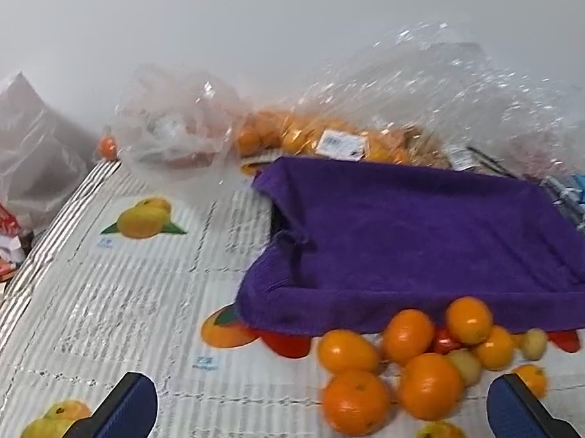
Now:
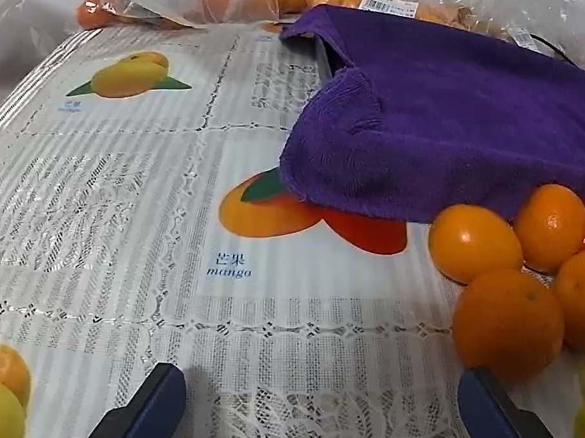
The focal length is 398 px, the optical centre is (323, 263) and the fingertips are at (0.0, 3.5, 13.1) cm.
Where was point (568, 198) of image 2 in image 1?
[418, 318]
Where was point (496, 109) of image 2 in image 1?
[411, 234]
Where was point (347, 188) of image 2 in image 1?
[274, 319]
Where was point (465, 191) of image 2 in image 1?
[346, 318]
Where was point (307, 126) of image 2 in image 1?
[248, 284]
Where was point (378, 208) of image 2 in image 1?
[294, 330]
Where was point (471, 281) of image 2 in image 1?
[336, 376]
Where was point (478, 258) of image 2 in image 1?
[344, 362]
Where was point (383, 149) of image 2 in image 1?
[290, 299]
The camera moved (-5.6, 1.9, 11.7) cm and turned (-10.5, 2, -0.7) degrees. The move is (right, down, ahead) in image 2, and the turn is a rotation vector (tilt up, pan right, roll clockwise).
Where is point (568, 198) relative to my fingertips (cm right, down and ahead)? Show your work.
In image 1: (418, 318)
Lens distortion: too large to triangulate
Depth: about 15.1 cm
Right of the camera: about 10.9 cm
Down from the camera: about -2.9 cm
From the fingertips = (right, down, depth) - fingertips = (10.9, -2.9, 15.1) - (0.0, 3.5, 13.1) = (10.9, -6.4, 2.0) cm
Between the fingers? no
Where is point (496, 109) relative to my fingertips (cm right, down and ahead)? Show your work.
In image 1: (411, 234)
Lens distortion: too large to triangulate
Depth: about 26.4 cm
Right of the camera: about 13.1 cm
Down from the camera: about -11.7 cm
From the fingertips = (right, down, depth) - fingertips = (13.1, -11.7, 26.4) - (0.0, 3.5, 13.1) = (13.1, -15.2, 13.3) cm
Between the fingers? no
